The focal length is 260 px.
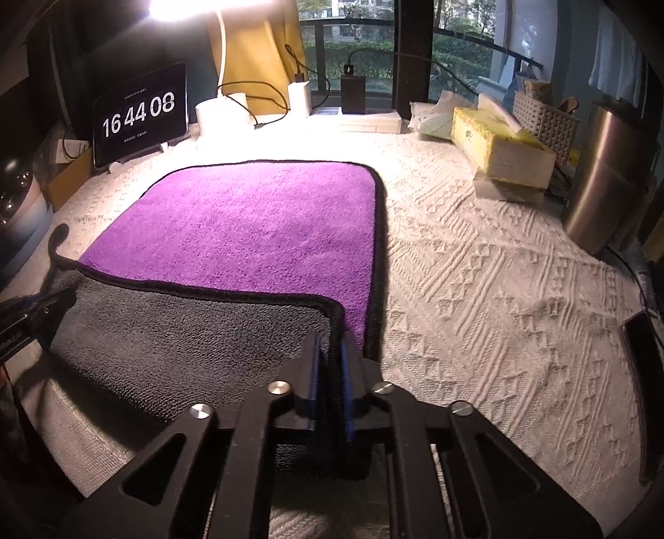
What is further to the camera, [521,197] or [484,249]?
[521,197]

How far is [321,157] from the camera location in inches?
11.62

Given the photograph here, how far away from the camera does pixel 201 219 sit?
0.216 metres

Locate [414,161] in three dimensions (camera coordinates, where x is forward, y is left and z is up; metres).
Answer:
(0.286, -0.107, 0.136)

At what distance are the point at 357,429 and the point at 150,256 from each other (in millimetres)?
218

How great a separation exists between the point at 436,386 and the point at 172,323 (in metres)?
0.160

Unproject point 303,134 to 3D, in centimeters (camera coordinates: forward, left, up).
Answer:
(35.4, 3.9, 20.9)

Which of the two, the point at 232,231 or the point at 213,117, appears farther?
the point at 213,117

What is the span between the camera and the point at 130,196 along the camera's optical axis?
274 millimetres

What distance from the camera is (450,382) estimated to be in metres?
0.118

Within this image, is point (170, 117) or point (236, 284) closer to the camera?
point (236, 284)

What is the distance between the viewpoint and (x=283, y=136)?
1.158ft

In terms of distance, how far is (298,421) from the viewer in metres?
0.065

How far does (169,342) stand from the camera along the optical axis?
12.8 cm

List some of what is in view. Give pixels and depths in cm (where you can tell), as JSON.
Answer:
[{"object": "yellow tissue box", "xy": [498, 145], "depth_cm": 18.7}, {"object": "phone", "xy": [643, 364]}]

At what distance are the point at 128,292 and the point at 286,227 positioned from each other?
14.2 cm

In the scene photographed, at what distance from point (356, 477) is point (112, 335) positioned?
0.574 feet

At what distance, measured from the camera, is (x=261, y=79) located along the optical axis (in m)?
0.346
